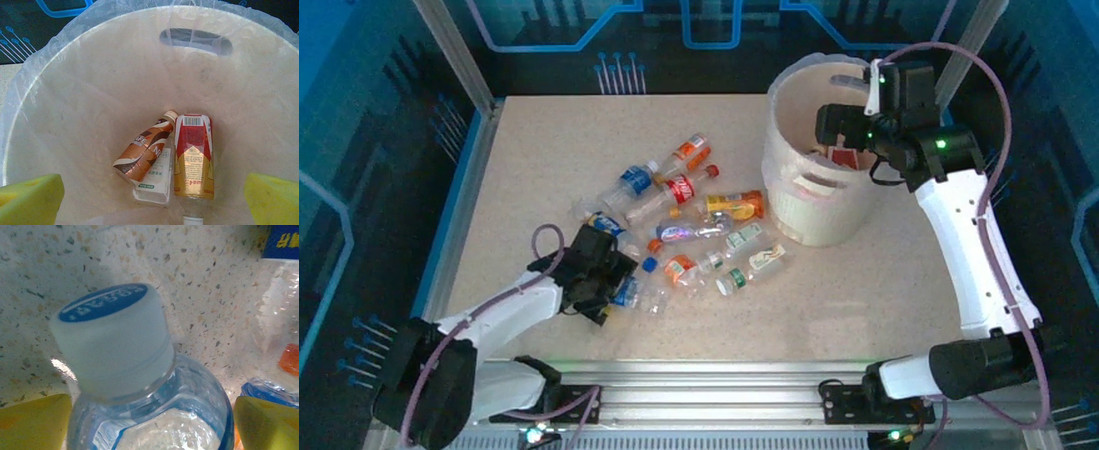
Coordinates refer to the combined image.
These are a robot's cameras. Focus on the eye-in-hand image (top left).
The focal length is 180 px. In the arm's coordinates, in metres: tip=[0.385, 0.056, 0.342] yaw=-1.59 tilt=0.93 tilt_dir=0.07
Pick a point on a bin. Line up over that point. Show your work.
Bin: pixel (93, 93)
Where the gripper would land: (169, 198)
Gap right in the picture ≈ -0.095 m
Gap up in the picture ≈ 0.130 m
Picture right, in the arm's axes = (cos(yaw), sin(yaw)) = (cos(-1.59), sin(-1.59)) = (-0.019, -1.000)
Picture up, in the arm's axes = (-sin(yaw), cos(yaw)) = (1.000, -0.019)
Move = gap right × picture right + gap up × picture up = -0.095 × (-0.019, -1.000) + 0.130 × (1.000, -0.019) = (0.132, 0.093) m
Goal = tip + move = (0.385, 0.056) + (0.132, 0.093) = (0.517, 0.149) m
Length of the move = √(0.132² + 0.093²) = 0.161 m
Lined up already (within 0.02 m)? 0.161 ≥ 0.02, so no
